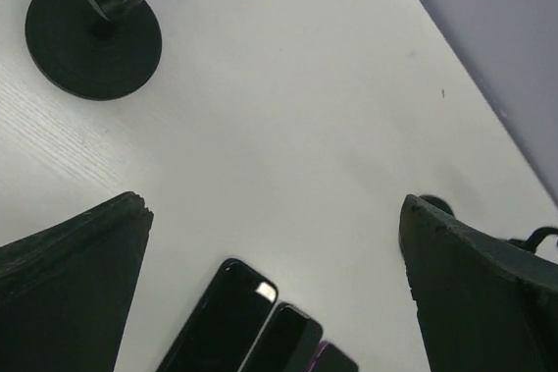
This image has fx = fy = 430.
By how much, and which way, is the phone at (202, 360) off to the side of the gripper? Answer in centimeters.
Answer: left 7.7 cm
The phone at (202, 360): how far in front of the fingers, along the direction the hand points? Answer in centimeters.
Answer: approx. 2.2 cm
